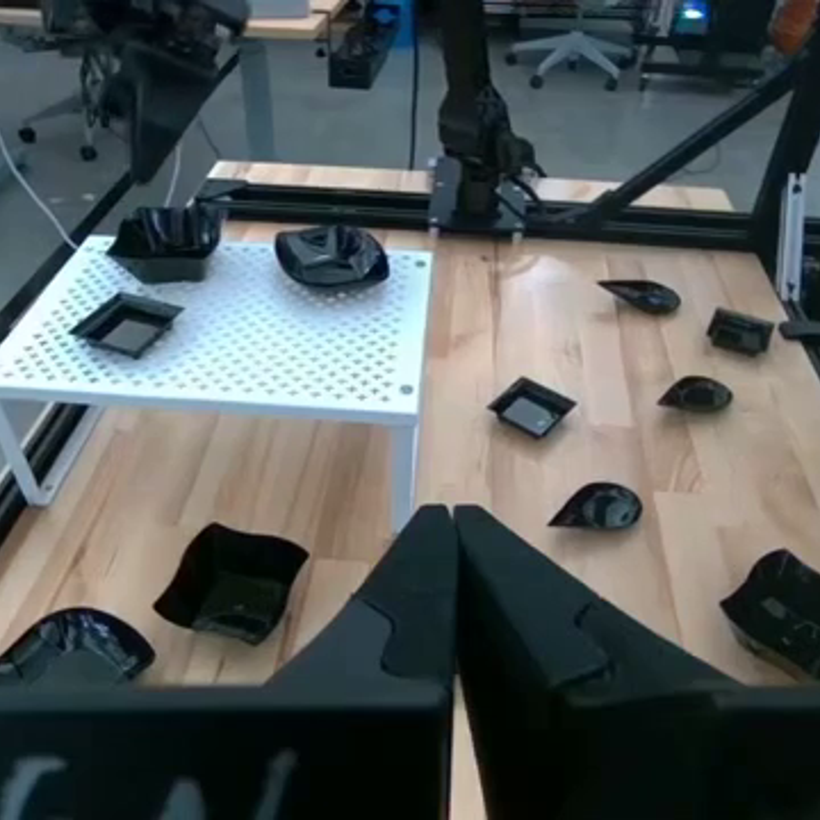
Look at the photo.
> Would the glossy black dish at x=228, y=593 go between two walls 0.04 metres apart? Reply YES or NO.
NO
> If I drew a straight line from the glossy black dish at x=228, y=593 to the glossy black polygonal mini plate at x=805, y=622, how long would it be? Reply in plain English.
It's about 0.404 metres.
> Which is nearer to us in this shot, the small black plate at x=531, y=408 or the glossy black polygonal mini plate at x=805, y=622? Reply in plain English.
The glossy black polygonal mini plate, I think.
